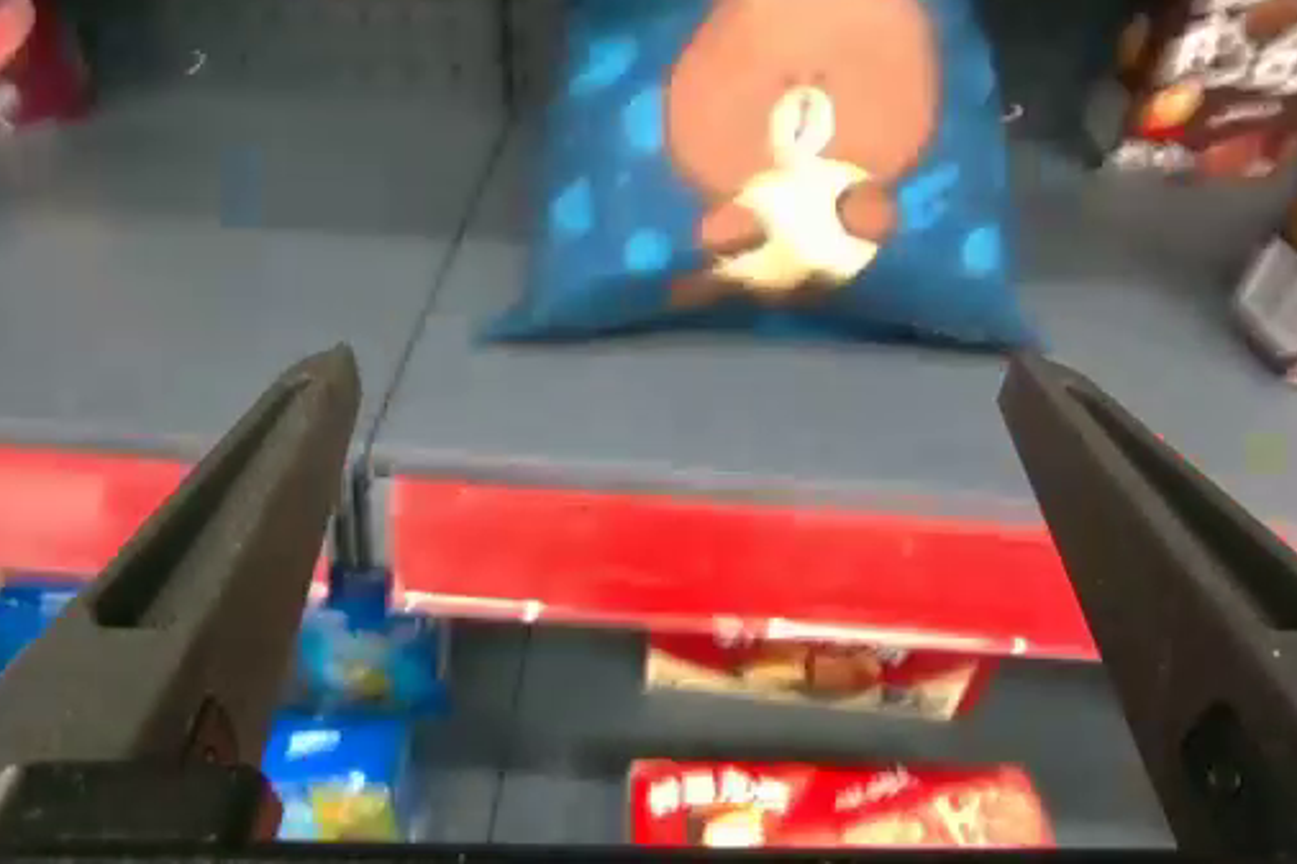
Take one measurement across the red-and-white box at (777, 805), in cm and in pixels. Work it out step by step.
Actual span ≈ 23.5 cm
Endpoints: (628, 802), (1043, 811)
Span in pixels = sqrt((1043 - 628)^2 + (811 - 802)^2) = 415 px
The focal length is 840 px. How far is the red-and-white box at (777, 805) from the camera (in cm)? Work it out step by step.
Distance = focal length * actual span / span in pixels = 840 * 23.5 / 415 = 47.6 cm
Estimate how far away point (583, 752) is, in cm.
59.3
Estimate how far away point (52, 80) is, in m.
0.42
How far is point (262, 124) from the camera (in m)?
0.42
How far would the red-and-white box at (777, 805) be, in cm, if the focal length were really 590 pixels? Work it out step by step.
Distance = focal length * actual span / span in pixels = 590 * 23.5 / 415 = 33.4 cm
